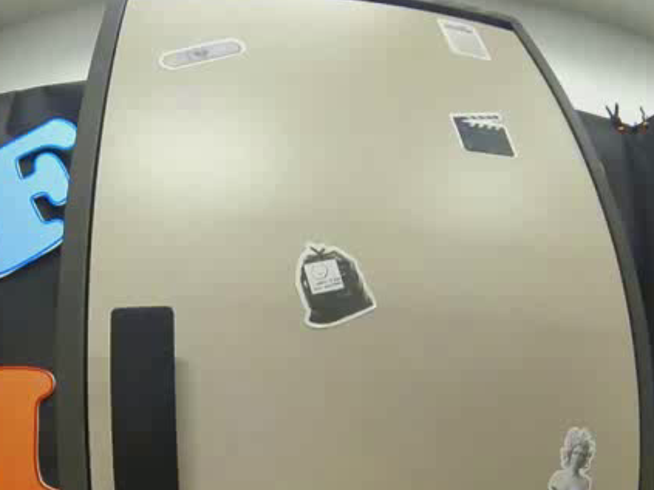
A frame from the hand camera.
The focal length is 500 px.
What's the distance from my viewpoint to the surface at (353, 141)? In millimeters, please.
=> Close to 327 millimetres.
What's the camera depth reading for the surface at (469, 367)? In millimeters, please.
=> The depth is 274 millimetres.
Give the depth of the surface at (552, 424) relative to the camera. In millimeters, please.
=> The surface at (552, 424) sits about 271 millimetres away.
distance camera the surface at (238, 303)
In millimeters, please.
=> I'd say 260 millimetres.
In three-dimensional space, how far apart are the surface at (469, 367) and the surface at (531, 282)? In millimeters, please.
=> The distance is about 83 millimetres.
